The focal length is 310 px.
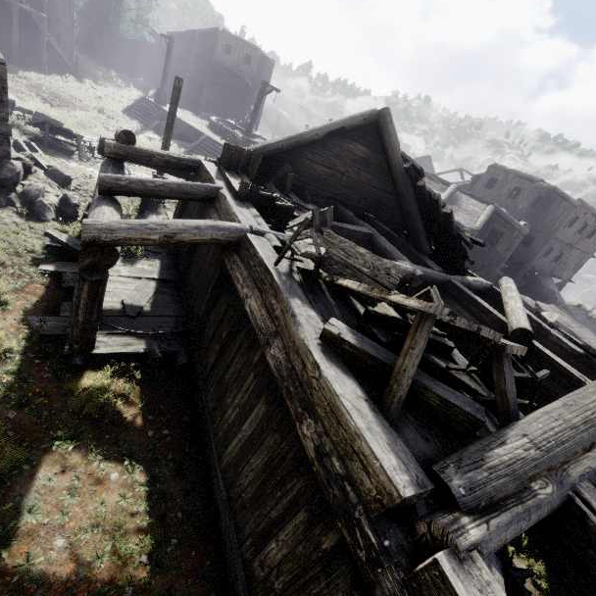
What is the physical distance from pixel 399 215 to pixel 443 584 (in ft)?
41.2

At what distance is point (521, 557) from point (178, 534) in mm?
7831

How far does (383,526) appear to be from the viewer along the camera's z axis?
2.56m

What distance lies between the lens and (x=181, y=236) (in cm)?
505

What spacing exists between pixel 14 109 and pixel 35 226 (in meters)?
10.1

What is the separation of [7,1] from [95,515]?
109 feet

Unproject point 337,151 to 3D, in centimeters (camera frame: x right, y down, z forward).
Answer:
(129, -480, 1032)

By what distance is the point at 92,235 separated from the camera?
14.7ft

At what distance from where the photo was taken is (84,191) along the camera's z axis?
11664 mm

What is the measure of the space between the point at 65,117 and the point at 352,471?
76.0 ft

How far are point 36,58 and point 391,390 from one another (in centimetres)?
3909

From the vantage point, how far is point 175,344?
270 inches

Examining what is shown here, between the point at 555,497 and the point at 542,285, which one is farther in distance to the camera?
the point at 542,285

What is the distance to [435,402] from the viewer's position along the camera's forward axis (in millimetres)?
3314

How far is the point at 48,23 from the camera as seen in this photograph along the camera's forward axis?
1024 inches

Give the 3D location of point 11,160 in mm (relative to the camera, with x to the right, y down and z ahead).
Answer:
(-8242, -3957, 8870)

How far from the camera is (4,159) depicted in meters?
8.72

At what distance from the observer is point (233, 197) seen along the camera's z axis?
6858mm

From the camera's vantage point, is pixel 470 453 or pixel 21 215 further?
pixel 21 215

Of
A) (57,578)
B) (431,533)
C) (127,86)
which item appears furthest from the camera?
(127,86)

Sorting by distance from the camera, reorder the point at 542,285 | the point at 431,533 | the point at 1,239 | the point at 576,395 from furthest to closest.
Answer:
1. the point at 542,285
2. the point at 1,239
3. the point at 576,395
4. the point at 431,533

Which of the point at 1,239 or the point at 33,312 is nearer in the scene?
the point at 33,312

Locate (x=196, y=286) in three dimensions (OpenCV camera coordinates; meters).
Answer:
(-2.35, -0.26, 7.20)
